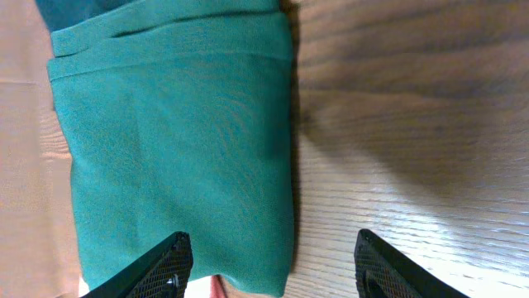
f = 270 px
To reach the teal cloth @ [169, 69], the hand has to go left.
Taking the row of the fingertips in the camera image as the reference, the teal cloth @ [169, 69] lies above it.
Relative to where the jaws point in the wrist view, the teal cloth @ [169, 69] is 4.9 cm up.
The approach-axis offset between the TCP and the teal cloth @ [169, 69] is 6.5 cm.
